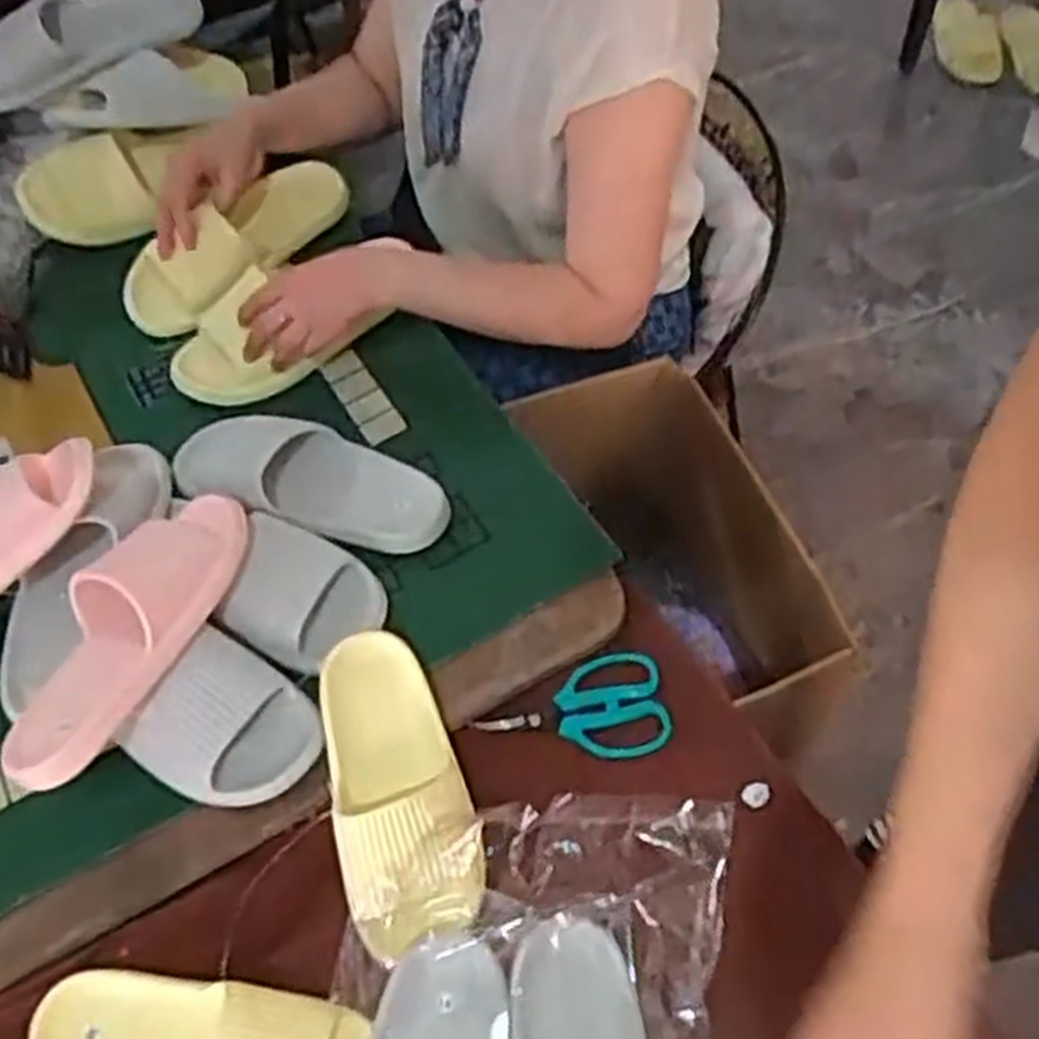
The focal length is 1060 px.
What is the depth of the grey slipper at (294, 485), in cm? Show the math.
Opposite edges: (182, 444), (449, 523)
Physical span across the view ≈ 24.7 cm
Apparent span = √((449 − 182)² + (523 − 444)²) = 278 px
Depth = focal length × physical span / apparent span = 1060 × 24.7 / 278 = 94.2 cm
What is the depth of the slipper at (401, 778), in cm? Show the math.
Opposite edges: (365, 631), (420, 940)
Physical span across the view ≈ 23.0 cm
Apparent span = √((420 − 365)² + (940 − 631)²) = 314 px
Depth = focal length × physical span / apparent span = 1060 × 23.0 / 314 = 77.6 cm
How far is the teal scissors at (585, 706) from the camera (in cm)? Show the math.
Opposite edges: (474, 728), (662, 678)
Physical span across the view ≈ 15.3 cm
Apparent span = √((662 − 474)² + (728 − 678)²) = 195 px
Depth = focal length × physical span / apparent span = 1060 × 15.3 / 195 = 83.2 cm
